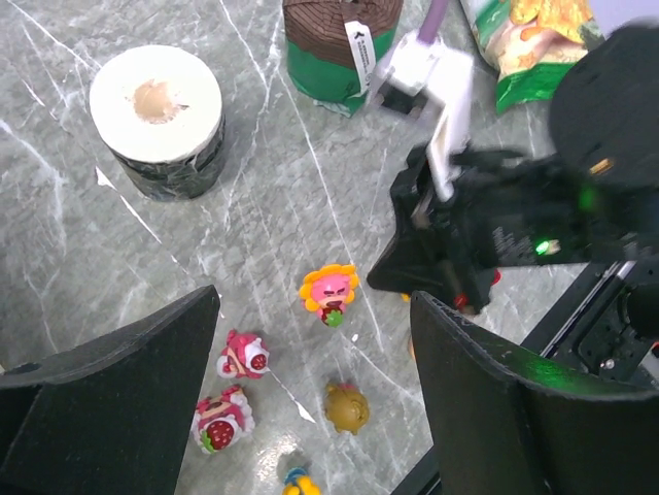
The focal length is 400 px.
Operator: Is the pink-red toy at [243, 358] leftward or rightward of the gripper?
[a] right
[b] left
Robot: [b]
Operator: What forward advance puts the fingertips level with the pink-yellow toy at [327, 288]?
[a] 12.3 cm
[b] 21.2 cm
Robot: [a]
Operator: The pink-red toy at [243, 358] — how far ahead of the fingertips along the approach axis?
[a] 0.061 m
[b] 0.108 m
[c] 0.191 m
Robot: [a]
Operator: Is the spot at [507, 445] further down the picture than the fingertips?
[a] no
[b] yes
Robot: [b]
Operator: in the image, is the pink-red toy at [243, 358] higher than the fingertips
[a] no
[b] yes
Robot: [a]
